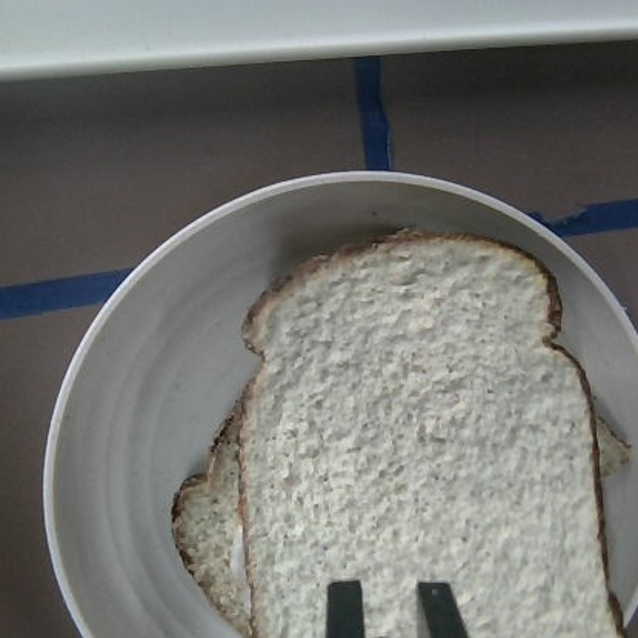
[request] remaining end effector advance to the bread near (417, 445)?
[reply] about 5.2 centimeters
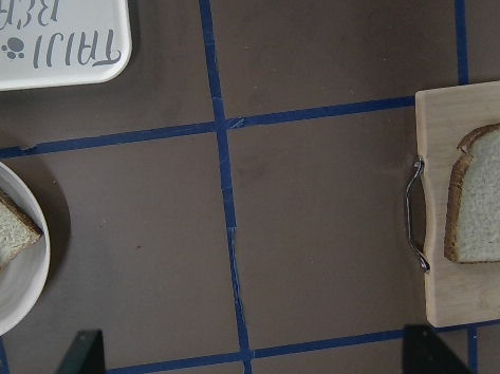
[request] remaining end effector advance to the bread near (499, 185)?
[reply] about 30.3 centimeters
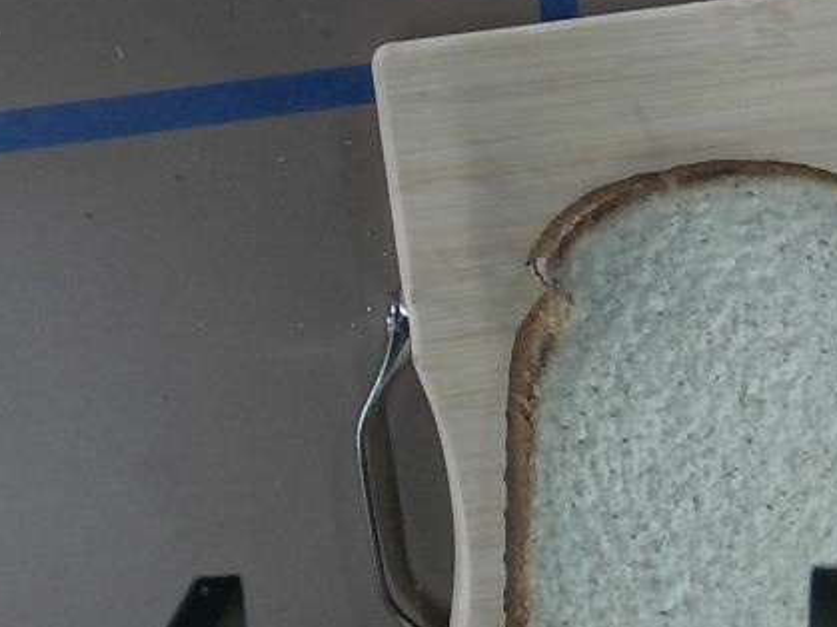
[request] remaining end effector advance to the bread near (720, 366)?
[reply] about 7.1 centimeters
